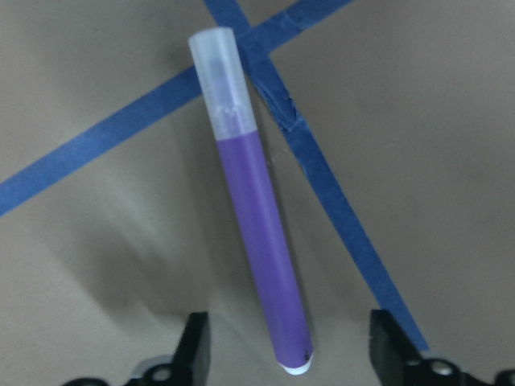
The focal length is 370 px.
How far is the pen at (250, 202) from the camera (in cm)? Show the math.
True size ≈ 1.5 cm
Opposite edges: (234, 207), (274, 196)
Size in pixels = sqrt((274 - 234)^2 + (207 - 196)^2) = 41 px
Depth = focal length * true size / size in pixels = 370 * 1.5 / 41 = 13.5 cm
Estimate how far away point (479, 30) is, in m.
0.141
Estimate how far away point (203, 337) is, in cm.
14.0
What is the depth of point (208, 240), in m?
0.148
